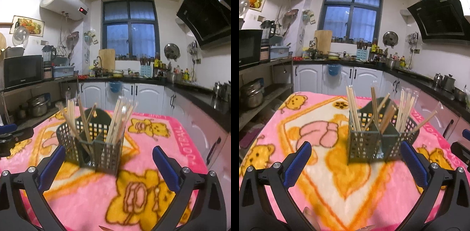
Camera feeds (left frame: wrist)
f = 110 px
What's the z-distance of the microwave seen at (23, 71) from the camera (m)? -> approximately 0.617 m
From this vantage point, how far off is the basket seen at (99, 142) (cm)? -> approximately 23.8 cm
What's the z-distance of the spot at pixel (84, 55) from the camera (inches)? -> approximately 68.2 in
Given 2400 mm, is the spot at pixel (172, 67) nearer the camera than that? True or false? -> true
